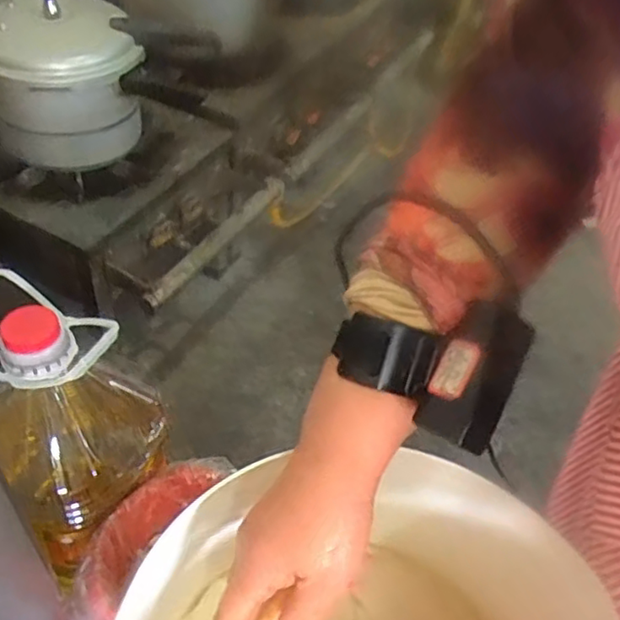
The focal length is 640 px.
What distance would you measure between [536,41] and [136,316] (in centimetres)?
117.5

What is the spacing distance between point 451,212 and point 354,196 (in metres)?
1.561

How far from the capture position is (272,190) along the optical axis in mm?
1368

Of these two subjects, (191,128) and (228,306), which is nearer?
(191,128)

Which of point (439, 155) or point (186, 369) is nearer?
point (186, 369)

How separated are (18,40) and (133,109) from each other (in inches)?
8.58

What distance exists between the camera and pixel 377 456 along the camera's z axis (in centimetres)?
33.2

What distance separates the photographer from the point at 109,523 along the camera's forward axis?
0.805m

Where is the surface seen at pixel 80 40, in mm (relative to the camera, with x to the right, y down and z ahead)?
(-408, -477, 1143)

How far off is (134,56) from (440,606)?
97.7cm

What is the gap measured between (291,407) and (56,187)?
0.611 m

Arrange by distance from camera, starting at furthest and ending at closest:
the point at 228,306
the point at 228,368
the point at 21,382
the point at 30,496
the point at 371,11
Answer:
the point at 371,11
the point at 228,306
the point at 228,368
the point at 30,496
the point at 21,382

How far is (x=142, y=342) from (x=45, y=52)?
61.0 cm

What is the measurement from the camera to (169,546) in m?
0.384

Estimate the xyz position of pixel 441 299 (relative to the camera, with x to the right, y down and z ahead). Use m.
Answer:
(0.065, -0.005, 0.326)

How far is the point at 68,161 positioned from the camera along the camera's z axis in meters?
1.117

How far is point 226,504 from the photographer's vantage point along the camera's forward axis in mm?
419

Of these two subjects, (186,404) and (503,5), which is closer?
(186,404)

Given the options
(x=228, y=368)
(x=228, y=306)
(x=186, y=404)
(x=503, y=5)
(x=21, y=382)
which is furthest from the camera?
(x=503, y=5)

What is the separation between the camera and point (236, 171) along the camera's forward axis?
1467 millimetres

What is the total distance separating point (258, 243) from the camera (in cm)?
170.1

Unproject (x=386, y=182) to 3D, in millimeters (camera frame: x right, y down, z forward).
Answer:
(225, -376, 1954)

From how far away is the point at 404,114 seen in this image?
77.27 inches
